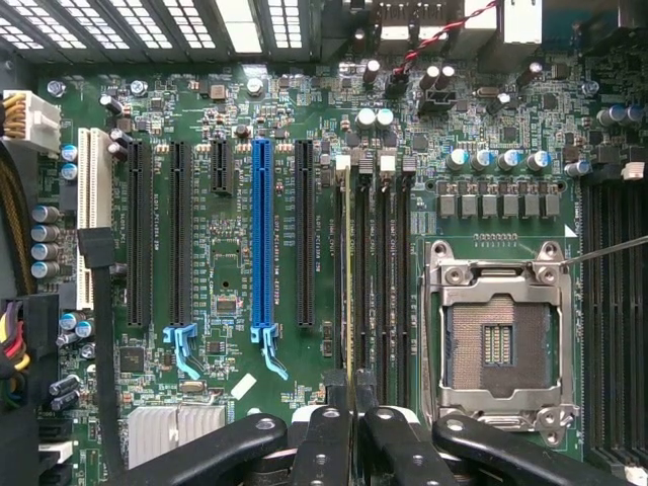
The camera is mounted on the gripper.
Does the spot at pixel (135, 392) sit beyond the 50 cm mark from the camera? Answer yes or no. no
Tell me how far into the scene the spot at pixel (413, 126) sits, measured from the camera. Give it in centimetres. around 20.1 cm
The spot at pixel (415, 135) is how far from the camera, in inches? around 7.9 in
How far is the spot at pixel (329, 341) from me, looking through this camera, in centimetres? around 19.9 cm
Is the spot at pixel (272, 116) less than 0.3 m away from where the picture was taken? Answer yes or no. yes
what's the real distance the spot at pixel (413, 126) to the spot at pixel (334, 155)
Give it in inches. around 1.7 in
